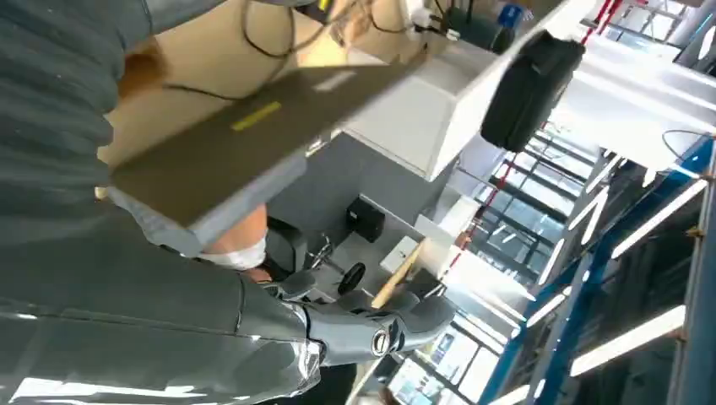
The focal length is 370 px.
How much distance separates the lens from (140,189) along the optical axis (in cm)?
35.7
